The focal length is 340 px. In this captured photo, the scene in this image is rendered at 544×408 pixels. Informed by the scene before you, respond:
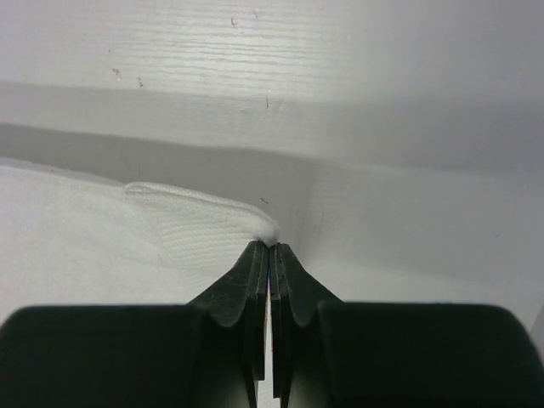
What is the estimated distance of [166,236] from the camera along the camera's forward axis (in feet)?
0.74

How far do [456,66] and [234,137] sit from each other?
12.3 centimetres

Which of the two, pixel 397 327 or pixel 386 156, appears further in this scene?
pixel 386 156

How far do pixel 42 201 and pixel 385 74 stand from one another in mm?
245

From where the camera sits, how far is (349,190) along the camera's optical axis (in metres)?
0.20

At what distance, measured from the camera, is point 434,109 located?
0.17m

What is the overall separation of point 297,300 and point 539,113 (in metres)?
0.17

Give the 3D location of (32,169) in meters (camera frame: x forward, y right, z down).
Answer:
(0.234, -0.168, -0.024)

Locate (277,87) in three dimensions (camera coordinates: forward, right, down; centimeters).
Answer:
(18.5, 0.4, -6.4)

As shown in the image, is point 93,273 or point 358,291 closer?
point 358,291

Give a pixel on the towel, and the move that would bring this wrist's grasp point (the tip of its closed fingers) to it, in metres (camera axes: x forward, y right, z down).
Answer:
(86,230), offset (0.095, -0.132, 0.002)

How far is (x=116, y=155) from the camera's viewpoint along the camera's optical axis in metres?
0.22

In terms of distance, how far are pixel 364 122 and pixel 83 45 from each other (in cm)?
17.1

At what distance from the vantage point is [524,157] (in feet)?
0.57

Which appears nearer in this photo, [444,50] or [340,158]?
[444,50]

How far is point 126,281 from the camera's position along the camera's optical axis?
257 millimetres

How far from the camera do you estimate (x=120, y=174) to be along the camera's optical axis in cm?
23.0

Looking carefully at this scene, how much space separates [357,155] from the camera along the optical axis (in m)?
0.19
